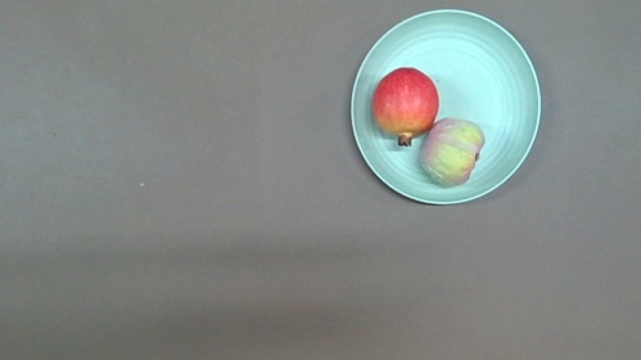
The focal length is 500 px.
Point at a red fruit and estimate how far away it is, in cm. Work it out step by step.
Position in the image: (406, 98)
Edge pixels: (381, 79), (429, 127)
Apparent span = √((429 - 381)² + (127 - 79)²) = 68 px
Real span ≈ 7.6 cm
Distance from the camera = focal length · real span / apparent span = 500 · 7.6 / 68 = 55.9 cm
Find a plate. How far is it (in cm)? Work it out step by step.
Position in the image: (479, 68)
Edge pixels: (445, 9), (445, 203)
Apparent span = 203 - 9 = 194 px
Real span ≈ 22.6 cm
Distance from the camera = focal length · real span / apparent span = 500 · 22.6 / 194 = 58.2 cm
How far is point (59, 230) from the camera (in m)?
0.65
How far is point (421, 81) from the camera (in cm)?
54.9
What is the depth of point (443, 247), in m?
0.64
